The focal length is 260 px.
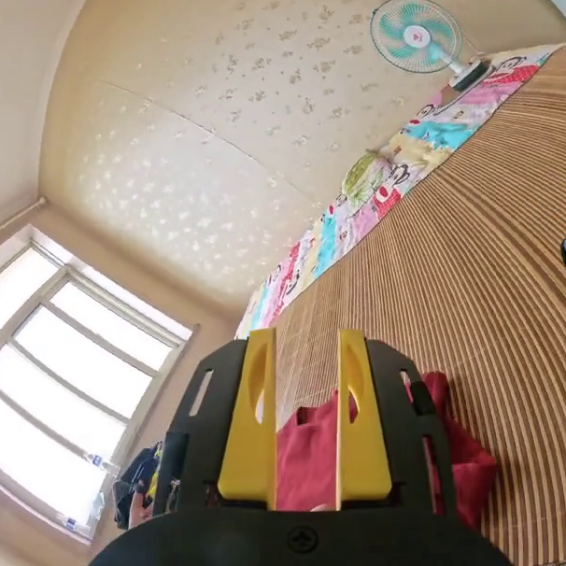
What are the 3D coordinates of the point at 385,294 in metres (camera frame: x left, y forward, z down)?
(-0.221, 0.540, 0.020)

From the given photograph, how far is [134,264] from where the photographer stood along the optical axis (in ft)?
7.610

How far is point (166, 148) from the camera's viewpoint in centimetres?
166.7

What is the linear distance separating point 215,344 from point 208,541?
7.600 ft

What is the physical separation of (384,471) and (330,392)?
45.8cm

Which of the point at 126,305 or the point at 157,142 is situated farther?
the point at 126,305

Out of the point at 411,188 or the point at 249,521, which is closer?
the point at 249,521

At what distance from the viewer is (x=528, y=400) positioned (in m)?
0.161

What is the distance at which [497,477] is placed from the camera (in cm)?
13.8

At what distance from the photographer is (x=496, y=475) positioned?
140mm

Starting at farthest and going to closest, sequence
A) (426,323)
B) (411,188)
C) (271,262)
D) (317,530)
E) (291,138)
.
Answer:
(271,262) → (291,138) → (411,188) → (426,323) → (317,530)

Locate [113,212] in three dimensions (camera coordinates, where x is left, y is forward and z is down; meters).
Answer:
(1.490, 2.049, -0.682)

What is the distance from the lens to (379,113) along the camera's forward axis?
4.216 feet

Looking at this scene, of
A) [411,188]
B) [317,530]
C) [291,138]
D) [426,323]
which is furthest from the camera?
[291,138]

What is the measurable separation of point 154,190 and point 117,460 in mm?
1997

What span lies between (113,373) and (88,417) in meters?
0.426

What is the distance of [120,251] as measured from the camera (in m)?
2.283

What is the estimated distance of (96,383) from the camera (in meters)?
1.703

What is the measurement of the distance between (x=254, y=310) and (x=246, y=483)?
1746 millimetres

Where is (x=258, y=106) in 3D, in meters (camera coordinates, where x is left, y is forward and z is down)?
(0.160, 1.420, -1.070)

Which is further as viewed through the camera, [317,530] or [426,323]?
[426,323]

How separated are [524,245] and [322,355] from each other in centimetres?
47.6

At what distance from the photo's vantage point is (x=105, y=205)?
79.36 inches
